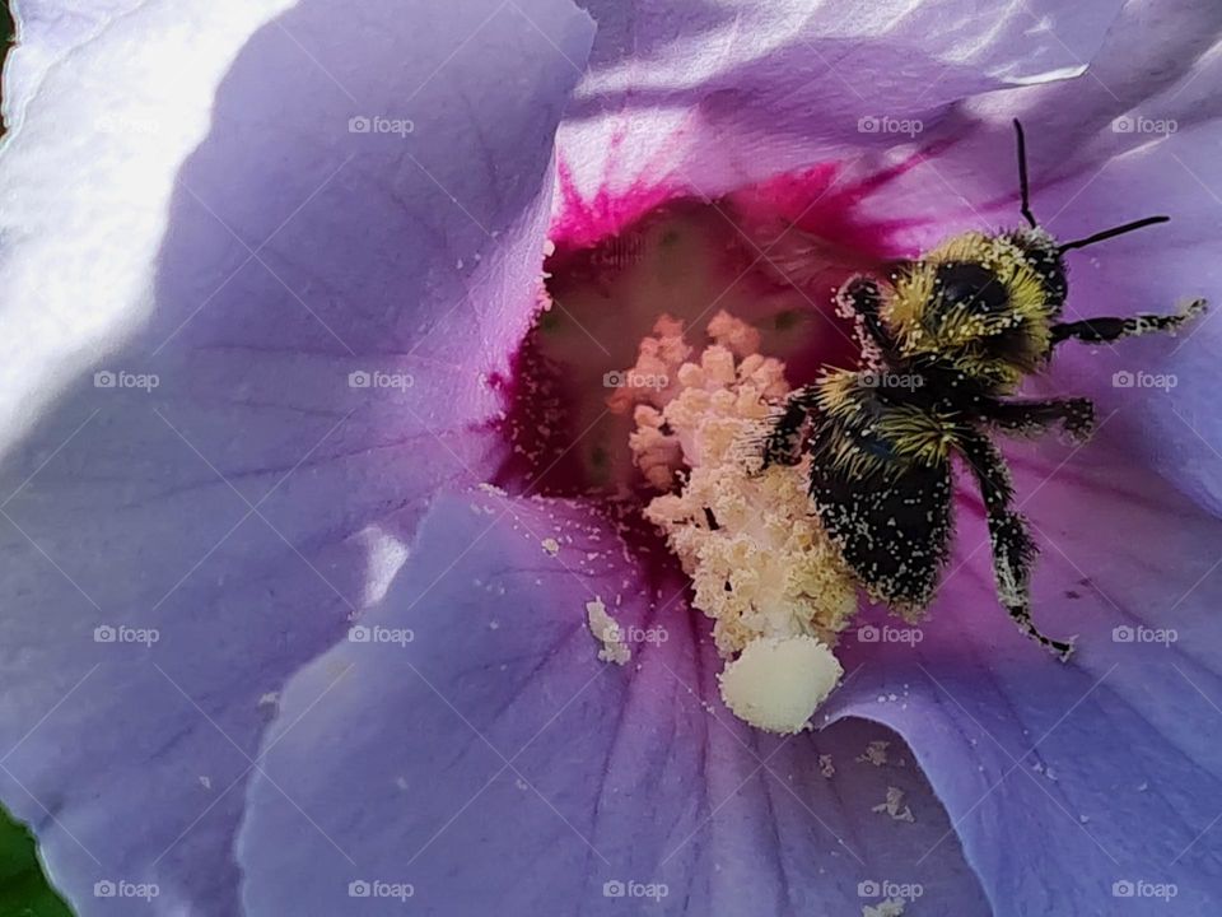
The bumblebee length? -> 2.3 centimetres
